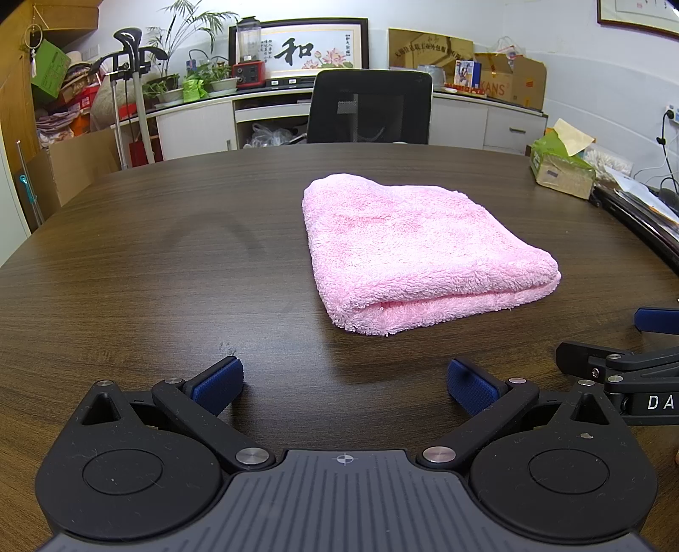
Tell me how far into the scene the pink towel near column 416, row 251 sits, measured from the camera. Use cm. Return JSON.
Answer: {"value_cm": 19.5}
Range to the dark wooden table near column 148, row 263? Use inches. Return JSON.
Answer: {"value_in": 8.7}
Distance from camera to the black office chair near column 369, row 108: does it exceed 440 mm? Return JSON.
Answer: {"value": true}
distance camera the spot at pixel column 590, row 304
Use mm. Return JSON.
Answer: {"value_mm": 187}
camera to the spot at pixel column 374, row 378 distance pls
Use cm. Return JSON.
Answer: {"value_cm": 14.7}
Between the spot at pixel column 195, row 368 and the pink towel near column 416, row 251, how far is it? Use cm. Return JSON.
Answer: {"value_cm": 14.7}
